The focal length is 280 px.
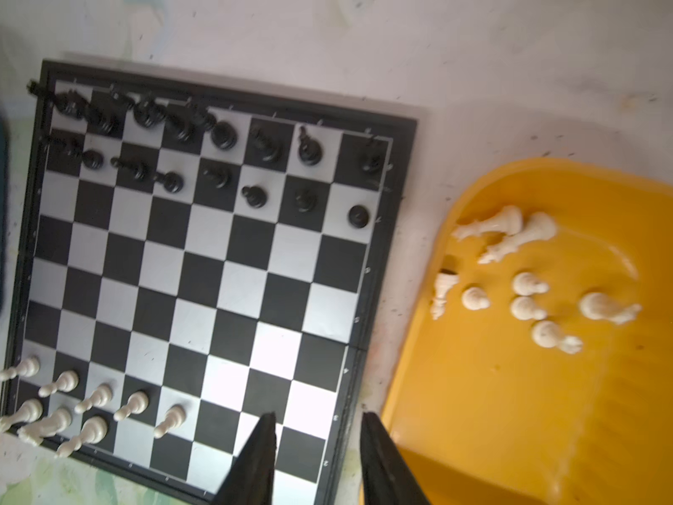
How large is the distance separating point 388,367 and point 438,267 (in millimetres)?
104

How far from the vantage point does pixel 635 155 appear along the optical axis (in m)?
0.217

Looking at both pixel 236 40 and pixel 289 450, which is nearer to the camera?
pixel 289 450

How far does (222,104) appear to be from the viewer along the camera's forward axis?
0.219 meters

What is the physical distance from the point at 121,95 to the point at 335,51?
0.176 meters

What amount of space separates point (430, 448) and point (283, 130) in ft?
0.843

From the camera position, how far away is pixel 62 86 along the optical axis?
0.230 m

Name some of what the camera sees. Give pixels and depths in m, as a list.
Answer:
- yellow tray (534,415): 0.216 m
- bench (490,87): 0.224 m
- board (206,270): 0.218 m

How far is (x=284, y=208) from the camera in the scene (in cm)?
21.4

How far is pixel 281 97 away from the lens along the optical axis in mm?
216

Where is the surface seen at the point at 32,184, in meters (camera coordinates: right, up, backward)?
(-0.266, 0.056, -0.231)

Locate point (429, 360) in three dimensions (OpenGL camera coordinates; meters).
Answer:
(0.071, -0.079, -0.221)

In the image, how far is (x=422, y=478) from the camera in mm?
218

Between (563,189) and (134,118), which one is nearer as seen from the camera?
(563,189)

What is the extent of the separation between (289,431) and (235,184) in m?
0.185

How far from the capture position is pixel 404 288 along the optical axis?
0.739 ft

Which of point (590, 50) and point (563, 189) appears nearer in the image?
point (563, 189)

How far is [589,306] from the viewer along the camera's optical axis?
0.207 m
